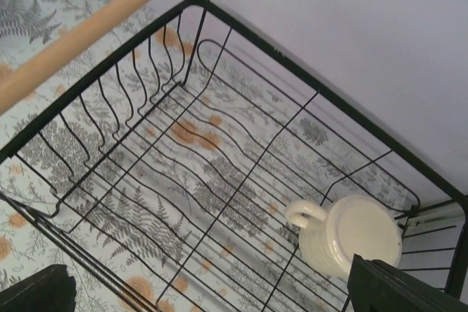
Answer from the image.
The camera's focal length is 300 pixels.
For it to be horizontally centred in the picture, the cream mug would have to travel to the left.
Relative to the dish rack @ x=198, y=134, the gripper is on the right.
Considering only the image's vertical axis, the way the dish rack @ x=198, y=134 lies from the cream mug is up.
